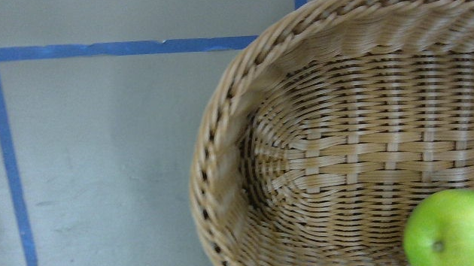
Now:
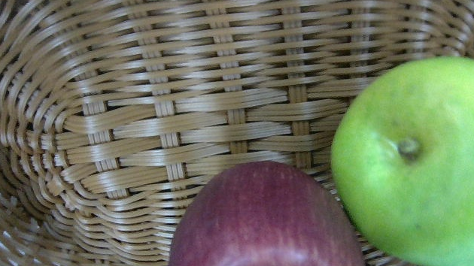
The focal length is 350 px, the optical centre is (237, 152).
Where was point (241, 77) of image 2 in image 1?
[397, 124]
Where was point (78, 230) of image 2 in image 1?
[279, 214]
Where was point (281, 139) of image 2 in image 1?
[414, 163]
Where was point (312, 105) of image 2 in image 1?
[435, 144]
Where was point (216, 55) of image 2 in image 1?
[385, 111]
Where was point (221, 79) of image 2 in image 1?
[386, 125]
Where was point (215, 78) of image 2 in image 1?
[383, 124]
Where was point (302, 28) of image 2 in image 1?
[435, 100]
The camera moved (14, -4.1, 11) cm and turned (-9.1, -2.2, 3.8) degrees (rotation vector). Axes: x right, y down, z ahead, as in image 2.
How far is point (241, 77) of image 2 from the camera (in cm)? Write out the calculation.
Match in image 1: (397, 124)
Lens distortion: small
Corrected for the turn = (397, 124) rotated by (9.1, 2.2, -3.8) degrees = (414, 54)
Disparity in x = 414 - 241 = 173 px
Pixels from centre = 414 - 237 = 177 px
Depth = (focal length * move right - pixels from centre * move ahead) / disparity = (350 * 14 - 177 * 11) / 173 = (4900 - 1947) / 173 = 2953 / 173 = 17.1 cm
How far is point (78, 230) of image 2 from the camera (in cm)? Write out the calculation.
Match in image 1: (279, 214)
Lens distortion: small
Corrected for the turn = (279, 214) rotated by (9.1, 2.2, -3.8) degrees = (294, 155)
Disparity in x = 294 - 78 = 216 px
Pixels from centre = 294 - 237 = 57 px
Depth = (focal length * move right - pixels from centre * move ahead) / disparity = (350 * 14 - 57 * 11) / 216 = (4900 - 627) / 216 = 4273 / 216 = 19.8 cm
